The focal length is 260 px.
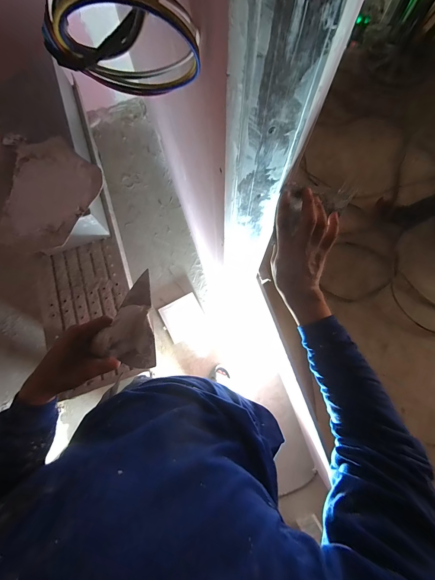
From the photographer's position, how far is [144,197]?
5.580 ft

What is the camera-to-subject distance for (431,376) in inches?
52.84

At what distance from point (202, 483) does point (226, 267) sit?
1.381 m

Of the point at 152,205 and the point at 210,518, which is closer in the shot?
the point at 210,518

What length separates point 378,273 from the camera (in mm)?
1442

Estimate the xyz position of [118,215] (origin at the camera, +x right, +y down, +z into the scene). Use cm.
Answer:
(-63.4, -47.7, 163.9)

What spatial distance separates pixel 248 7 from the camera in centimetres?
15.8

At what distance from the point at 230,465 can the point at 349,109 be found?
2.621m

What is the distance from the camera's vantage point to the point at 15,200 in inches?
41.68

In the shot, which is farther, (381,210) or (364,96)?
(364,96)

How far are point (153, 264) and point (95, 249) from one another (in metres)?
0.389

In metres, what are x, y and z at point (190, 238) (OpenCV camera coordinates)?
(-0.170, -0.331, 1.637)

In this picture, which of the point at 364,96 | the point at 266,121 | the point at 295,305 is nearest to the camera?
the point at 266,121

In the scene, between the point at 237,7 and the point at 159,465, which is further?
the point at 159,465

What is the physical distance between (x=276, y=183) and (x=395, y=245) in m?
1.549

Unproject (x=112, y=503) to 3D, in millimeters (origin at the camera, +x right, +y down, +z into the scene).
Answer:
(-87, 178, 213)

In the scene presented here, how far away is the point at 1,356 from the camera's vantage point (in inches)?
57.96

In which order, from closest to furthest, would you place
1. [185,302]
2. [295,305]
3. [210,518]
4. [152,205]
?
[210,518], [295,305], [185,302], [152,205]

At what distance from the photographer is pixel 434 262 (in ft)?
5.227

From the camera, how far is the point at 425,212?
4.633 feet

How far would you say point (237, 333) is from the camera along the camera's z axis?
4.701 ft

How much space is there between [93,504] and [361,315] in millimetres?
1530

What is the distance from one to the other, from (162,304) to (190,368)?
395 mm
